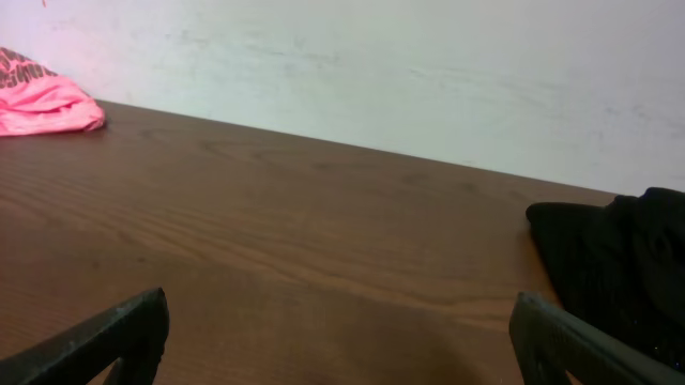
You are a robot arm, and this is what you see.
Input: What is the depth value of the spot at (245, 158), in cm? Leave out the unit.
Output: 53
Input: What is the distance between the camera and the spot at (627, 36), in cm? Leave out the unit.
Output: 47
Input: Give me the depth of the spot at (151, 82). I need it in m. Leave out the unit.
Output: 0.65
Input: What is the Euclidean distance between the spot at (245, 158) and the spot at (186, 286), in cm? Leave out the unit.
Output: 26
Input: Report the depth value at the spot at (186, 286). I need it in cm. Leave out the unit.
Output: 31
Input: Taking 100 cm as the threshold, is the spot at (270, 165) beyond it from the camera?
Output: no
